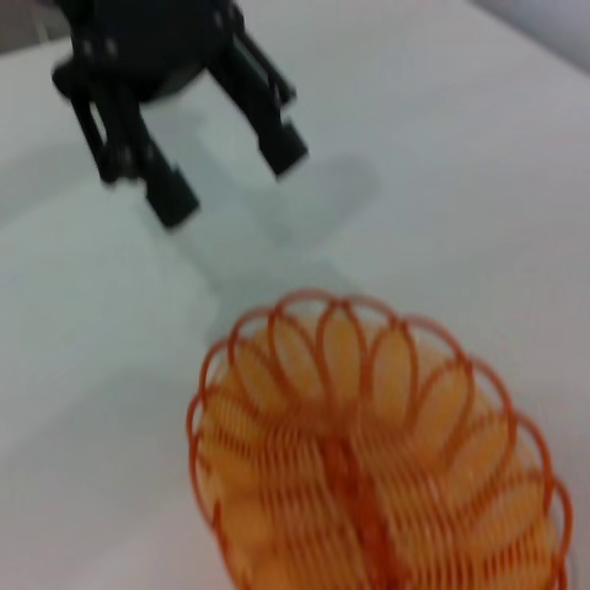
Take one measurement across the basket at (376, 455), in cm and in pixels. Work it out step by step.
Physical size ≈ 14.3 cm
Opposite edges: (188, 440), (543, 440)
Size in pixels = 543 - 188 = 355 px
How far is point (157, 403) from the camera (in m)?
0.406
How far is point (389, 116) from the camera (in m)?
0.589
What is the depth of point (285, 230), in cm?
50.2
